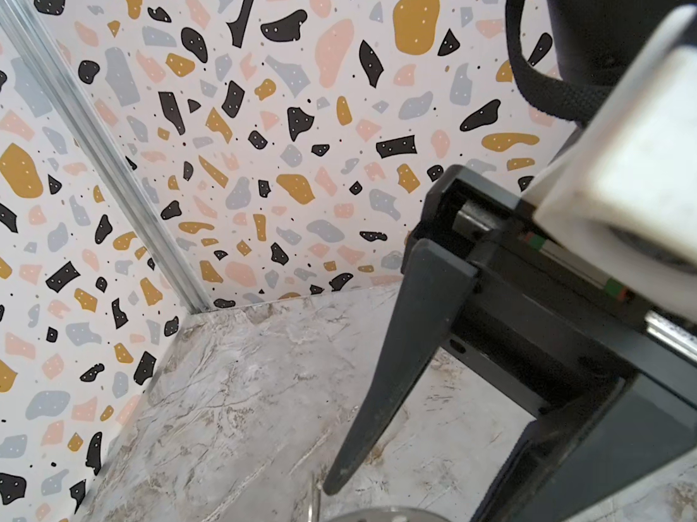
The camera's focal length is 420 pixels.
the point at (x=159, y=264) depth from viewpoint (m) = 0.753
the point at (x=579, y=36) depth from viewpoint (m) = 0.159
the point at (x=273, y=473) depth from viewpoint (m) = 0.452
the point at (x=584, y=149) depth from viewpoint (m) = 0.072
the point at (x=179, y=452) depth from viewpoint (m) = 0.513
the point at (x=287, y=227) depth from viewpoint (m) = 0.714
